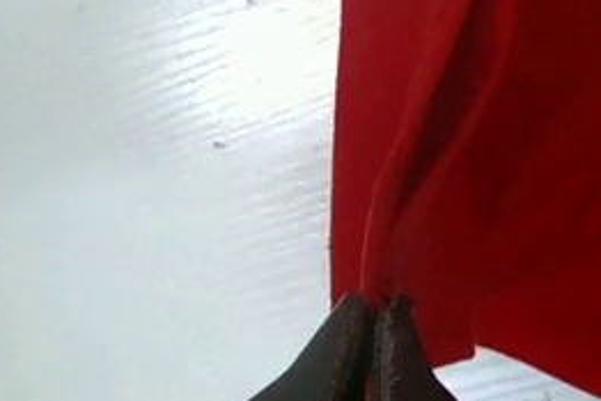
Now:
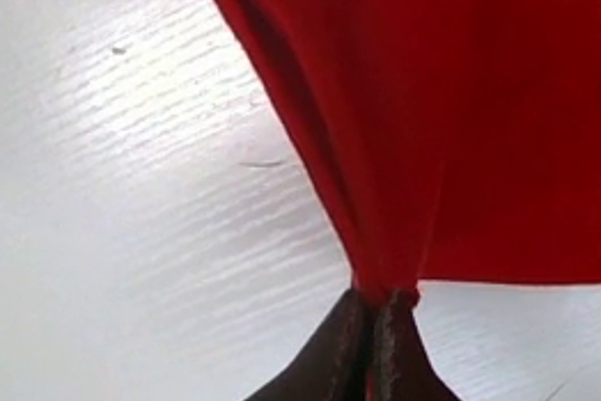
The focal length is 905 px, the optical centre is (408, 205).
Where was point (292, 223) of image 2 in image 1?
hidden
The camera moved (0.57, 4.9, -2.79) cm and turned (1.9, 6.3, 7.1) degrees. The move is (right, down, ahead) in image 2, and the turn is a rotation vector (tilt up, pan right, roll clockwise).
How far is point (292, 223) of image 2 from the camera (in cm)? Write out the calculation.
Match in image 1: hidden, so can't triangulate
Estimated depth ≈ 30.2 cm
